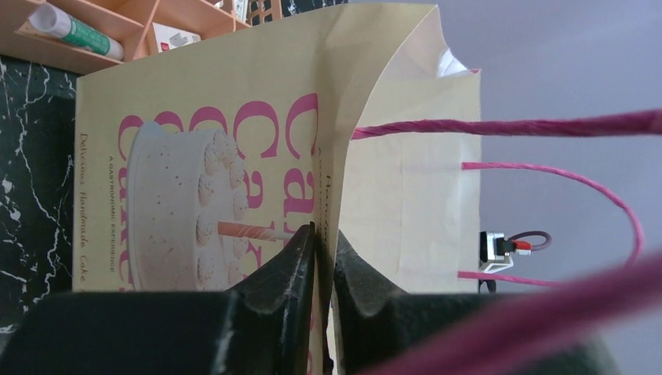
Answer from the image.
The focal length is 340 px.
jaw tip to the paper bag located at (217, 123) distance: 6.9 centimeters
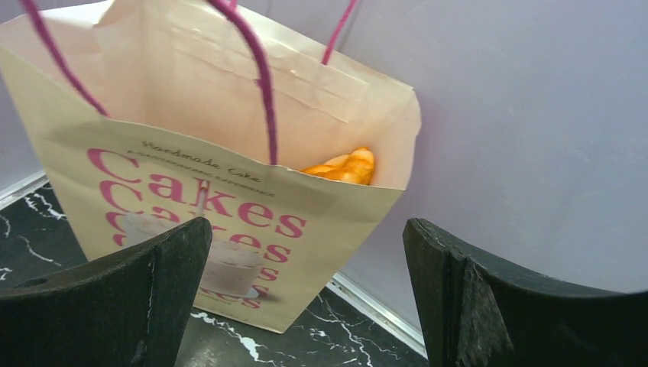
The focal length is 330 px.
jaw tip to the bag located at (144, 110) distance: 22.7 centimeters
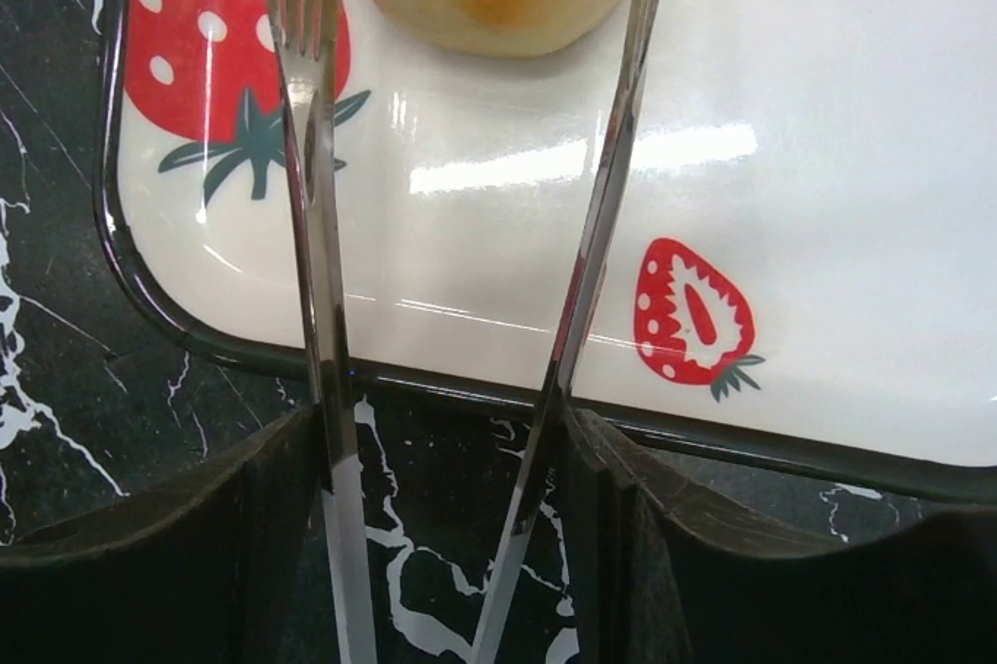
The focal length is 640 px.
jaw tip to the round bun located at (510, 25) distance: 9.5 centimeters
